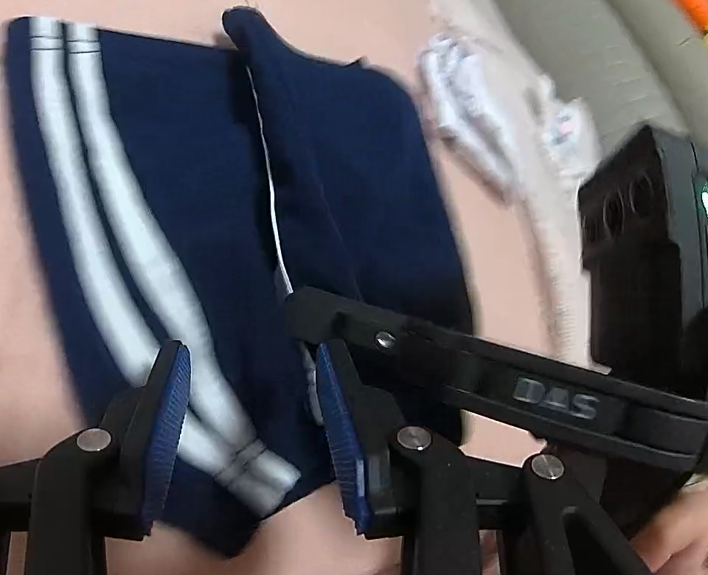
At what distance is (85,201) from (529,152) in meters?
0.655

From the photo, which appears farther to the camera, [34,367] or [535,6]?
[535,6]

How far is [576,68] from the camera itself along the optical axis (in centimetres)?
94.8

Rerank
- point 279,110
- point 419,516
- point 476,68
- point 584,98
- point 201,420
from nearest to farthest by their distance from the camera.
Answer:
point 419,516
point 201,420
point 279,110
point 476,68
point 584,98

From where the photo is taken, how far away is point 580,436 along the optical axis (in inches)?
3.38

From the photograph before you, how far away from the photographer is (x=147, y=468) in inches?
2.71

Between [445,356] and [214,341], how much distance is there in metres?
0.083

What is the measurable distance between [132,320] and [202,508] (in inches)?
2.69

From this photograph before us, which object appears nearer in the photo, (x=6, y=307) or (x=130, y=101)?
(x=6, y=307)

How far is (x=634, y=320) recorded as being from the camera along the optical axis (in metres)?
0.137

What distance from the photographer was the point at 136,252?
0.141 metres

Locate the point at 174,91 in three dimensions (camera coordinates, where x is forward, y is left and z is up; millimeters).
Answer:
(171, 75, 84)

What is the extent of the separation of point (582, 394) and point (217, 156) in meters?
0.158

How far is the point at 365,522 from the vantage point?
7.0 cm

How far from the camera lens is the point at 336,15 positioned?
36.9cm

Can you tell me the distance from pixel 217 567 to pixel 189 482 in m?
0.039

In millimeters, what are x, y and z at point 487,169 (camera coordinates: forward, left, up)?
(480, -152, 125)

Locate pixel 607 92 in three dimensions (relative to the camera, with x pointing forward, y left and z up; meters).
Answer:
(0.898, -0.634, 0.427)

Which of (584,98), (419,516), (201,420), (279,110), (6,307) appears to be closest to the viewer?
(419,516)

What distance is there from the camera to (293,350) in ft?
0.567

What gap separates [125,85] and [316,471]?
17.4 cm

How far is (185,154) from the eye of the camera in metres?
0.166

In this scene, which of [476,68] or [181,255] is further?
[476,68]
